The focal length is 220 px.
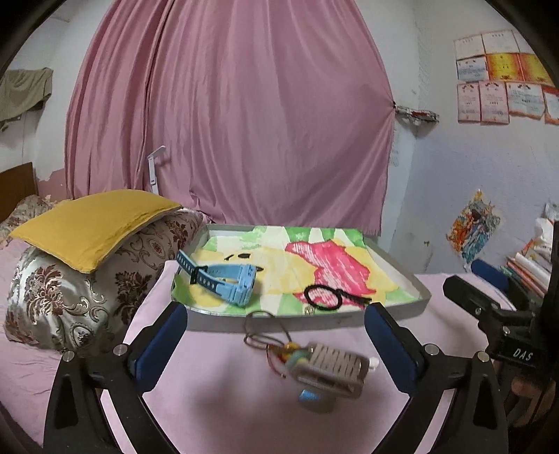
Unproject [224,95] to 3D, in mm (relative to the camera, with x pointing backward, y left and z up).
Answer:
(-1030, 309, 881)

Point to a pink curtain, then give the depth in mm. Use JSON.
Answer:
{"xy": [227, 115], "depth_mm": 1086}

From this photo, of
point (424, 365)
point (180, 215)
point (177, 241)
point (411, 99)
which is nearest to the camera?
point (424, 365)

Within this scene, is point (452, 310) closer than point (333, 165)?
Yes

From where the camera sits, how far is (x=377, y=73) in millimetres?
962

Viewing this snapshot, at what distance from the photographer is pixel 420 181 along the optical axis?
3.981ft

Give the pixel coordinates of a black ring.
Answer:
[322, 296]

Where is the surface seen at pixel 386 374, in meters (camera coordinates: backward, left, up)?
(-0.174, -0.117, -0.139)

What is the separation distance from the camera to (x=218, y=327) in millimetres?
204

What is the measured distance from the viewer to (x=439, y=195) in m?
1.033

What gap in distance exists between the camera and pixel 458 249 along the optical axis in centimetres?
87.1

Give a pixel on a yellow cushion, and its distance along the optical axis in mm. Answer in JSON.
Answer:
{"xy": [91, 227], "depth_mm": 364}

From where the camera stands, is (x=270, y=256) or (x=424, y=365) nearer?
(x=424, y=365)

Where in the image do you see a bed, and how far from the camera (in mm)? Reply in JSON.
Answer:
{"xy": [216, 390], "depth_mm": 148}

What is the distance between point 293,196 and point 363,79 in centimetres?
93.1

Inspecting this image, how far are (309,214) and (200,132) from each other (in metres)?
0.863

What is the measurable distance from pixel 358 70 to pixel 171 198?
1.484 metres

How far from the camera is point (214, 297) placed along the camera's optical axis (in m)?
0.257

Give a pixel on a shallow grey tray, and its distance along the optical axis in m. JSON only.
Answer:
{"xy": [418, 290], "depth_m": 0.285}

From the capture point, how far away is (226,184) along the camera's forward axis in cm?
127.4

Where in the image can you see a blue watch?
[227, 278]

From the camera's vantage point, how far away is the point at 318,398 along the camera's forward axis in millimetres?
151

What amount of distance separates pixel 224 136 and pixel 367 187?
966mm
